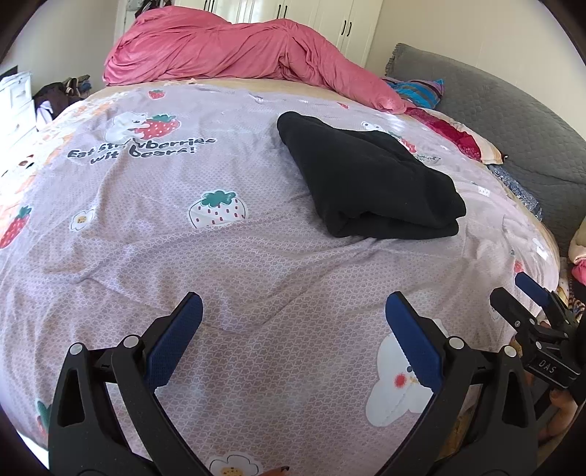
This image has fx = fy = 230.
In camera coordinates, the surface at x=186, y=300 has a depth of 3.7 inches.
The distance from the camera to the black garment at x=370, y=183 is 7.6 inches.
The camera depth at the pink strawberry-print bedspread at x=183, y=227 is 7.3 inches.
The z-distance from the camera to the surface at x=444, y=96 is 45.1 inches.
The camera is separated from the surface at x=325, y=413 by 3.9 inches.
